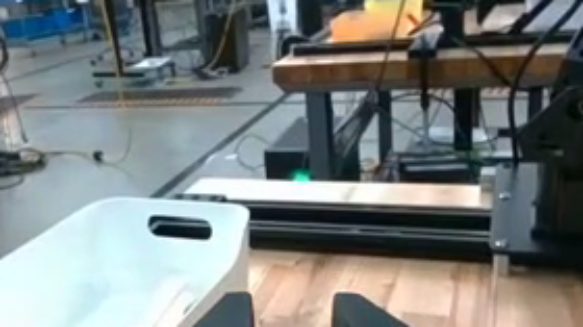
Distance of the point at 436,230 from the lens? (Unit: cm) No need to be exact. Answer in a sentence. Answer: The estimated depth of the point at 436,230 from the camera is 59 cm.
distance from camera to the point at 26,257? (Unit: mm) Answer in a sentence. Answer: In camera coordinates, the point at 26,257 has a depth of 450 mm.
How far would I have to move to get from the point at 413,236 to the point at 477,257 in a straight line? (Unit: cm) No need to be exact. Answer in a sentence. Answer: A string stretched from the point at 413,236 to the point at 477,257 would measure 5 cm.
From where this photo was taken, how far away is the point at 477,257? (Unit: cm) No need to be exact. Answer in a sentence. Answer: Seen from the camera, the point at 477,257 lies at a depth of 56 cm.
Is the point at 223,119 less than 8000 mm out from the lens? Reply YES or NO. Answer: YES
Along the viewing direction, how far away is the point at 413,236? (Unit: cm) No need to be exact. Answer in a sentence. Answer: The z-distance from the camera to the point at 413,236 is 58 cm.
